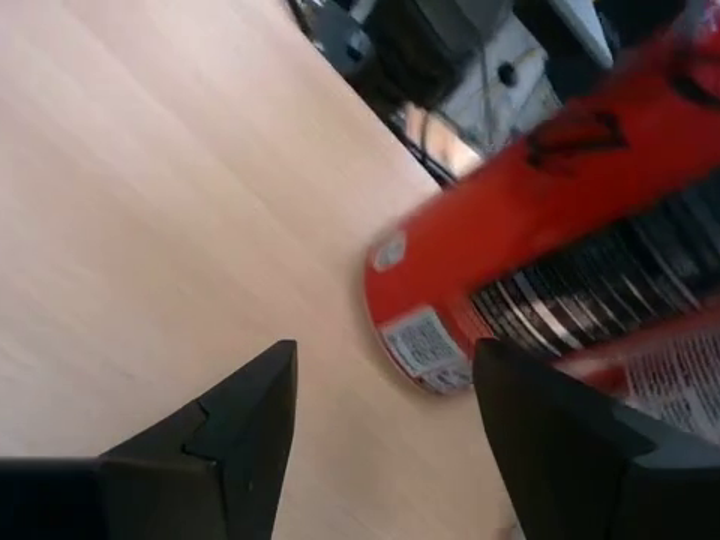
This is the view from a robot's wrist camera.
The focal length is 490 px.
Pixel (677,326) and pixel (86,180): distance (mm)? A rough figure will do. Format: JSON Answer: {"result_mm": 148}
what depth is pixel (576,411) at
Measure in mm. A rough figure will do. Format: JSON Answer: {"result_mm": 71}
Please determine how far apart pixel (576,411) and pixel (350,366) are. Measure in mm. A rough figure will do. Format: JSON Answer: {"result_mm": 86}
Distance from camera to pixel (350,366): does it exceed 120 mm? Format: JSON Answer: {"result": true}
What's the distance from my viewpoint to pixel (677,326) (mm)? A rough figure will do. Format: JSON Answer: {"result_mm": 116}
